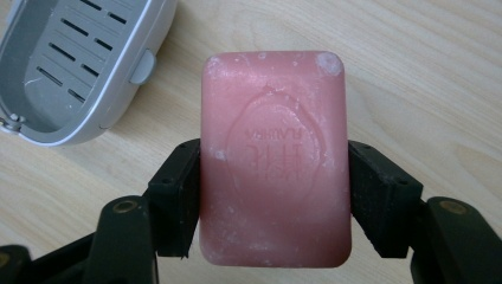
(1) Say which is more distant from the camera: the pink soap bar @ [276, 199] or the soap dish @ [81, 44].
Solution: the soap dish
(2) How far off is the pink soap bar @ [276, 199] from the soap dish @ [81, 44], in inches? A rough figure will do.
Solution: 6 inches
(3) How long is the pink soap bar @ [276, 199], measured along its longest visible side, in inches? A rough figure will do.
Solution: 3 inches
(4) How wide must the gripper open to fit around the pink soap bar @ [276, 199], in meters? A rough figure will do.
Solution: 0.05 meters
